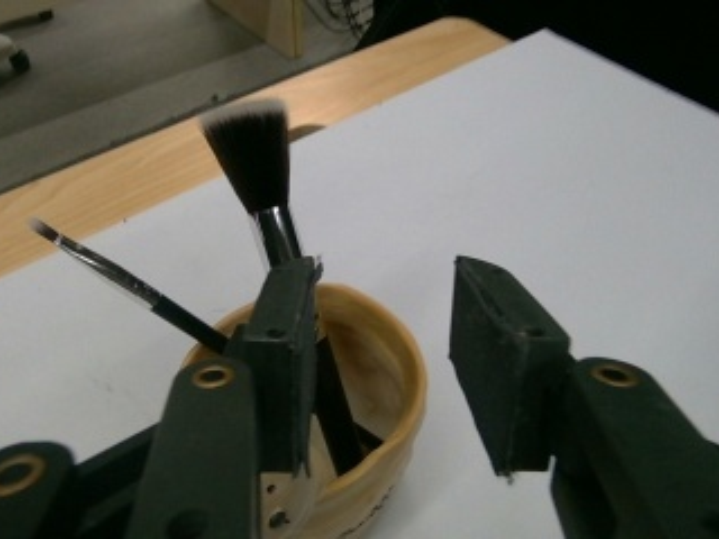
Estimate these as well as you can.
> Please estimate how far pixel (x=70, y=70) lies from pixel (x=167, y=174). Use millimetres. Just the number.
1508
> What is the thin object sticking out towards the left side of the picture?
It is a thin brush with a dark handle and a silvery metal section.
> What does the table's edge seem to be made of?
Light-coloured wood or wood laminate.
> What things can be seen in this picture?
There are two brushes in a tan cup, a white sheet on a wooden table, dark gripper jaws, and a grey floor in the background.
